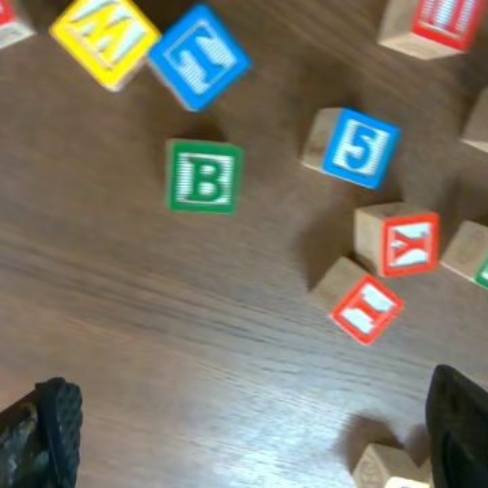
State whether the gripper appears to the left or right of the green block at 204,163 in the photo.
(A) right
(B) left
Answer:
A
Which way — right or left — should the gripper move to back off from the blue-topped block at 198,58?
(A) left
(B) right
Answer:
B
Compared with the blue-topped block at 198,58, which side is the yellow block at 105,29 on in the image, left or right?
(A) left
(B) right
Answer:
A
